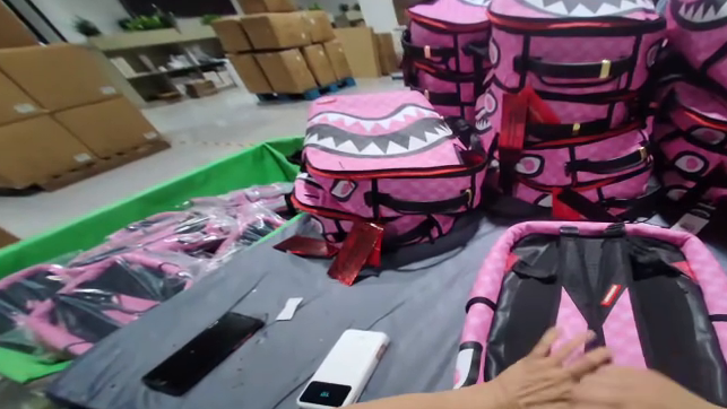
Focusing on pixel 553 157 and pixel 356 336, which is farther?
pixel 553 157

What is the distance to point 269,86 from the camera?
6.358m

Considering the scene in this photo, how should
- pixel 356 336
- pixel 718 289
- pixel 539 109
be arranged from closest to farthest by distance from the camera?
pixel 718 289 < pixel 356 336 < pixel 539 109

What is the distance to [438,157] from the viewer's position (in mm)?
784

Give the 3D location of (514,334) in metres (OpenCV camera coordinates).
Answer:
(0.191, 0.224, 0.404)

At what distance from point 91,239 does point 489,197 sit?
67.22 inches

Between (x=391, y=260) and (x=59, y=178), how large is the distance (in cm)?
486.1

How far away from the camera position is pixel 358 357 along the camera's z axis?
1.565 feet

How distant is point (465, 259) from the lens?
65.4cm

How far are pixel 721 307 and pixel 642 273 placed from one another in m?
0.112

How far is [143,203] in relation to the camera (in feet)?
6.923

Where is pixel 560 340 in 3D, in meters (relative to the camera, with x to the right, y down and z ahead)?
(0.227, 0.212, 0.349)

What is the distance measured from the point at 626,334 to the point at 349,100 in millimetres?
862

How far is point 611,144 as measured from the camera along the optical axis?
610 millimetres

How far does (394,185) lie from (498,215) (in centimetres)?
29.0

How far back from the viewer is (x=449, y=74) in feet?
3.376

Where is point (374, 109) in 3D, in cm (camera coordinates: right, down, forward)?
(4.1, -27.6, 90.0)

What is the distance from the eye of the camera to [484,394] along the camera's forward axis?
0.295 metres

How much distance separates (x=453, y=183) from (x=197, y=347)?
0.554m

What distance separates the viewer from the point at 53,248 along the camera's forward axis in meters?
1.796

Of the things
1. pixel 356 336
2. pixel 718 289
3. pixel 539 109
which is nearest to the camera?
pixel 718 289

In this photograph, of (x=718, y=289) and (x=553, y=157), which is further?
(x=553, y=157)
